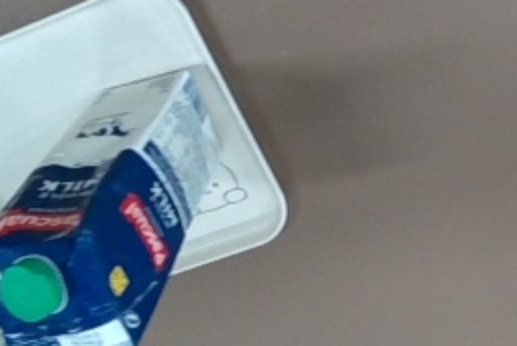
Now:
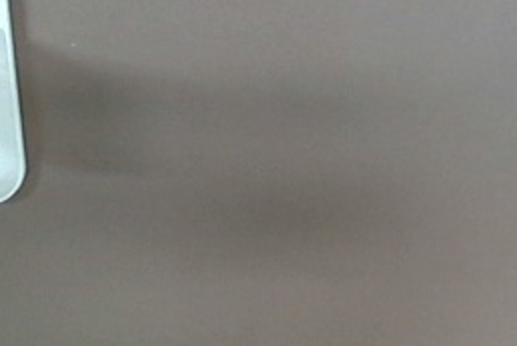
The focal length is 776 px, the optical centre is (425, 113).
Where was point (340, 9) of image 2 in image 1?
out of view
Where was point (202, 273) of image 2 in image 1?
[501, 234]
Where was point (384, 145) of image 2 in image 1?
out of view
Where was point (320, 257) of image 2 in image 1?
out of view
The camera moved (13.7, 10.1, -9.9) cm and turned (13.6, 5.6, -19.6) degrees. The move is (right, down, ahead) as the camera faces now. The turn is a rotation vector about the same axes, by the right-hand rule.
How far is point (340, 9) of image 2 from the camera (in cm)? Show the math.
In image 1: out of view, so can't triangulate
Depth by eye ≈ 63.2 cm
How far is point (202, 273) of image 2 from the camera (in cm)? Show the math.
In image 1: (501, 234)
Lens distortion: small
Corrected for the turn = (501, 234) rotated by (-13.6, -5.6, 19.6) degrees = (348, 437)
Disparity in y = 437 - 273 = 164 px
Pixels from centre = 437 - 113 = 324 px
Depth = (focal length · move down - pixels from centre · move ahead) / disparity = (776 · 10.1 - 324 · (-9.9)) / 164 = (7837.6 - (-3207.6)) / 164 = 11045.2 / 164 = 67.3 cm
